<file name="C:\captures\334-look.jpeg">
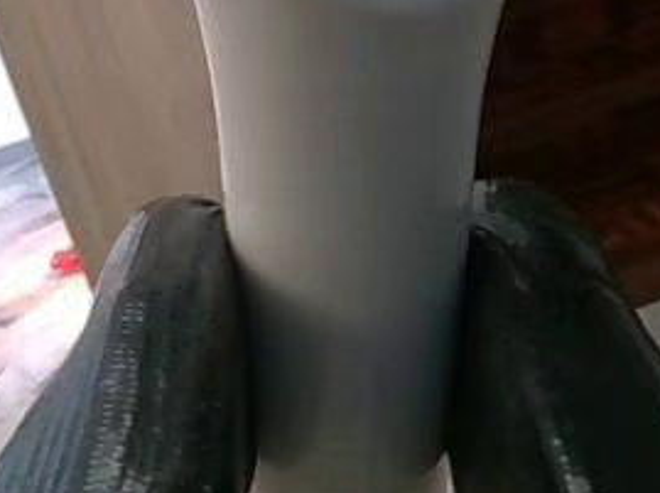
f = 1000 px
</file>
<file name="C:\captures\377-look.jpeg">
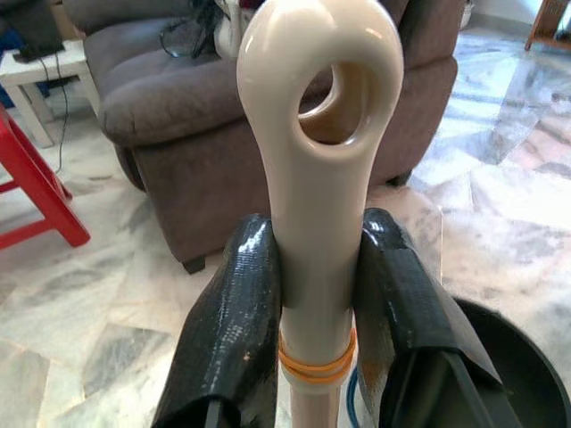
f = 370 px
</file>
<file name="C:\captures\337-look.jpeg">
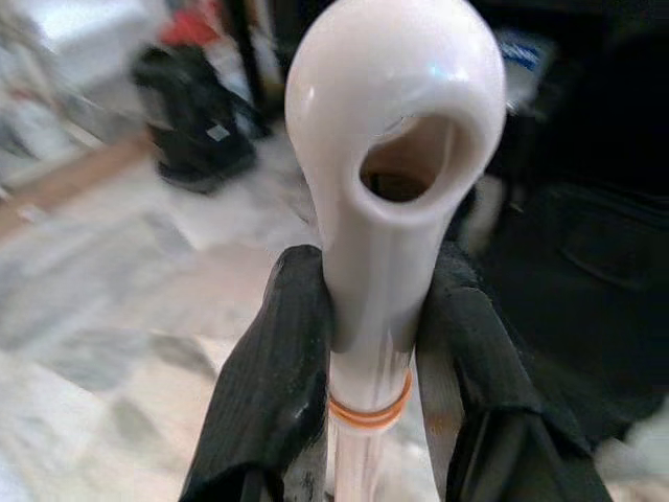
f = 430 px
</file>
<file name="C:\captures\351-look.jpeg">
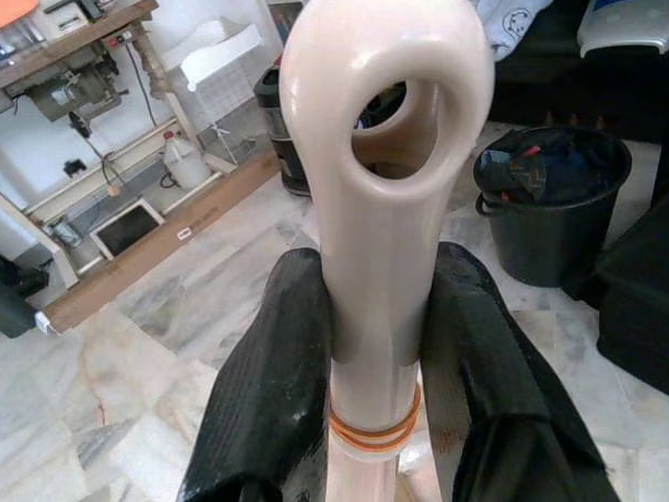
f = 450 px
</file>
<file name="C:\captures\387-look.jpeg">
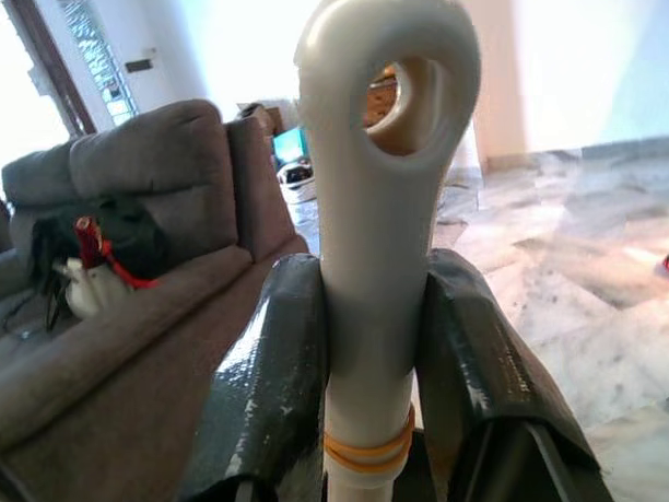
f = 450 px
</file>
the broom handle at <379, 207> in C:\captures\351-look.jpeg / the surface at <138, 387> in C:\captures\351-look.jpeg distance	49 inches
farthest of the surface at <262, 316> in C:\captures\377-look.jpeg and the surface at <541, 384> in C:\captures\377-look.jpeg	the surface at <541, 384> in C:\captures\377-look.jpeg
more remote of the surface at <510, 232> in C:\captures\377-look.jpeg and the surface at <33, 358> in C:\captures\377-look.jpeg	the surface at <510, 232> in C:\captures\377-look.jpeg
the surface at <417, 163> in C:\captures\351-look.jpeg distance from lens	3 inches
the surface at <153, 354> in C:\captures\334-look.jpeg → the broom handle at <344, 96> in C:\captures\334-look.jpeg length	1 inch
